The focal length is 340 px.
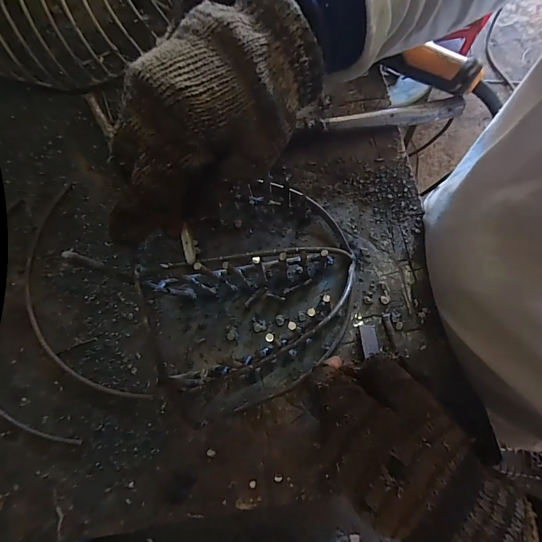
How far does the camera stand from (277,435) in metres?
0.312

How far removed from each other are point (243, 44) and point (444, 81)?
0.963ft

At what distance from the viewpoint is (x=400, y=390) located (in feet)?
0.816

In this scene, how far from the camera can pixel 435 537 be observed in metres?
0.201

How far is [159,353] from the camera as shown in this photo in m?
0.338

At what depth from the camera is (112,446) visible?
1.036 feet

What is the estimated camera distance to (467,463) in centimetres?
21.1

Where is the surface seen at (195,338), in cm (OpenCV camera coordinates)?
(-7.6, 6.8, 33.8)

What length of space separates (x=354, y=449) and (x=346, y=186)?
25.7cm

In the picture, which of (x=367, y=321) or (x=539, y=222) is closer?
(x=539, y=222)

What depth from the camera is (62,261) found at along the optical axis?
359mm

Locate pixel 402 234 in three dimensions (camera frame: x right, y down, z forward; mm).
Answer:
(137, -39, 351)

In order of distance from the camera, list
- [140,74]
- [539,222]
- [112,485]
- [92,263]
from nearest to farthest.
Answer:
[140,74]
[539,222]
[112,485]
[92,263]

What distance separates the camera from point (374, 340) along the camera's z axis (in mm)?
315

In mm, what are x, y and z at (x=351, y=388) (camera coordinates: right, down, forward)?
(62, 90, 257)

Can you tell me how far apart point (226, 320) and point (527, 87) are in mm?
306

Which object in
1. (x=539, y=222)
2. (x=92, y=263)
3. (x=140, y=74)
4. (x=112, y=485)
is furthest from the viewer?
(x=92, y=263)

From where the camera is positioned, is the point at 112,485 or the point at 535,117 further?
the point at 112,485

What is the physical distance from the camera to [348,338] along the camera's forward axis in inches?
13.02

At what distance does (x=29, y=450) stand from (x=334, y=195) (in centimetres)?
39.4

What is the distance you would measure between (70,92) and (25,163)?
0.100 m

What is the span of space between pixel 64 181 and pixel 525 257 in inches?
17.20

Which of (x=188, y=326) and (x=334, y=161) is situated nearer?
(x=188, y=326)
